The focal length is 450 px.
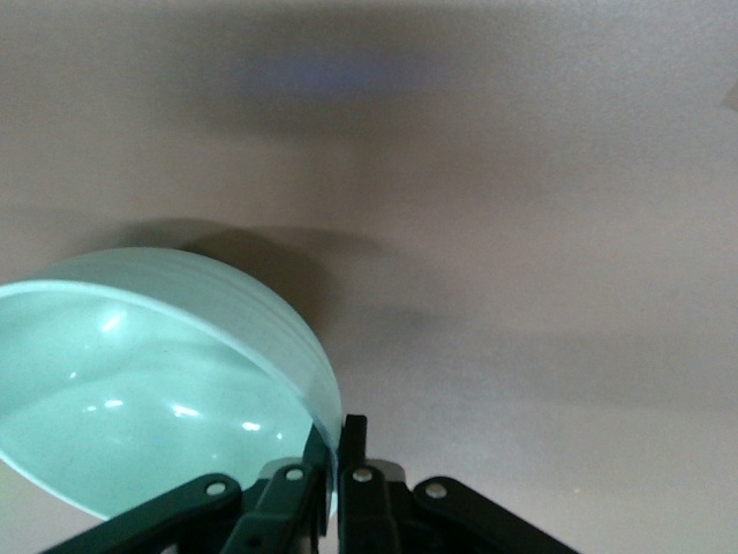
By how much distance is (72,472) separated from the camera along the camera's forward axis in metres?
0.169

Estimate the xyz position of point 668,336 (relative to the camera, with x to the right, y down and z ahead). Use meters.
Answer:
(0.112, 0.022, 0.167)

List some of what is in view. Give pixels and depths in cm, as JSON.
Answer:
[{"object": "pale green bowl", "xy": [150, 381], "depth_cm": 18.4}]

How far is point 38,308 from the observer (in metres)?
0.153

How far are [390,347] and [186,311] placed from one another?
0.309ft

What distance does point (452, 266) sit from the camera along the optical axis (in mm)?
163

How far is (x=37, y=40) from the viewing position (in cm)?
13.8

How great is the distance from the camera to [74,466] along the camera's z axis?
0.170 meters

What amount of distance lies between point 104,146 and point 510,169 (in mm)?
138

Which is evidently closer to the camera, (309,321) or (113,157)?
(113,157)

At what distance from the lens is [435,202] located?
0.494 feet

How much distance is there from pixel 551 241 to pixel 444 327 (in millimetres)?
52

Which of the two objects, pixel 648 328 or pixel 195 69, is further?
pixel 648 328

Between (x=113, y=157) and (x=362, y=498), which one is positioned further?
(x=113, y=157)

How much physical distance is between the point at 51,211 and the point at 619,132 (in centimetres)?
20.3

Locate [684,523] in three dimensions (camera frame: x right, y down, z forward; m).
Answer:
(0.160, 0.125, 0.227)

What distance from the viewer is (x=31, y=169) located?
0.534ft

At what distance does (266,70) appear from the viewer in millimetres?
134
